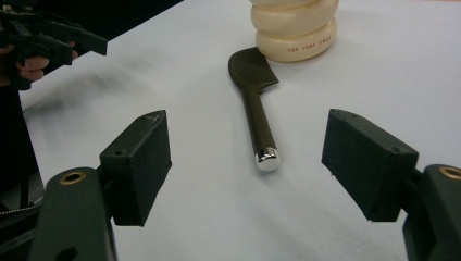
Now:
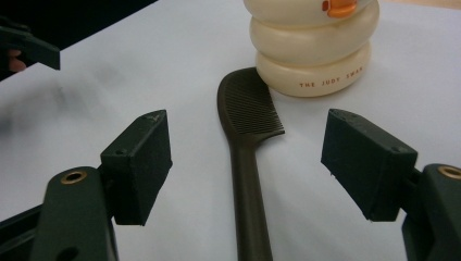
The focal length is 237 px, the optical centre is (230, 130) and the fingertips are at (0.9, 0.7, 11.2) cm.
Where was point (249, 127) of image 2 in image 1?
[253, 80]
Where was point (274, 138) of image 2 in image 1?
[272, 87]
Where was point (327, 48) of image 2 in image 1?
[304, 21]
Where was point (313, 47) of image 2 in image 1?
[295, 21]
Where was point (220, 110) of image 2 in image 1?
[231, 74]
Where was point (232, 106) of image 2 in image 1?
[240, 70]
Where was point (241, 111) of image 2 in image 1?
[247, 72]
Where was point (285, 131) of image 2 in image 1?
[279, 81]
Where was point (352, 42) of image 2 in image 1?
[322, 17]
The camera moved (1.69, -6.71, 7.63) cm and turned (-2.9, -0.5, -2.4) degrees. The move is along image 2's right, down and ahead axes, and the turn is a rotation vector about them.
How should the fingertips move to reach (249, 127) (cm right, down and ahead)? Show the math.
Same point in image 1: (253, 80)
Lens distortion: small
With the camera's turn undone = (253, 80) rotated by (2.9, 0.5, 2.4) degrees = (258, 68)
Disparity in y = 68 - 127 = -59 px
Pixels from centre = 68 - 130 = -62 px
Depth = (focal length · move down - pixels from centre · move ahead) / disparity = (237 · (-6.71) - (-62) · 7.63) / (-59) = (-1590.27 - (-473.06)) / (-59) = -1117.21 / (-59) = 18.9 cm
Right of the camera = (x - centre x) · depth / focal length = (249 - 230) · 18.9 / 237 = 1.5 cm
Down from the camera = (y - centre y) · depth / focal length = (127 - 130) · 18.9 / 237 = -0.2 cm
From the fingertips = (right, down, depth) - fingertips = (1.5, -0.2, 18.9) - (0.9, 0.7, 11.2) = (0.6, -0.9, 7.7) cm
If I closed now, would that point be between the fingertips? no
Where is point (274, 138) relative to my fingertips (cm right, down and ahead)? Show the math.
Same point in image 1: (272, 87)
Lens distortion: small
With the camera's turn undone = (272, 87) rotated by (2.9, 0.5, 2.4) degrees = (277, 76)
Disparity in y = 76 - 138 = -62 px
Pixels from centre = 76 - 130 = -54 px
Depth = (focal length · move down - pixels from centre · move ahead) / disparity = (237 · (-6.71) - (-54) · 7.63) / (-62) = (-1590.27 - (-412.02)) / (-62) = -1178.25 / (-62) = 19.0 cm
Right of the camera = (x - centre x) · depth / focal length = (274 - 230) · 19.0 / 237 = 3.5 cm
Down from the camera = (y - centre y) · depth / focal length = (138 - 130) · 19.0 / 237 = 0.6 cm
From the fingertips = (right, down, depth) - fingertips = (3.5, 0.6, 19.0) - (0.9, 0.7, 11.2) = (2.6, -0.1, 7.8) cm
If I closed now, would that point be between the fingertips? no
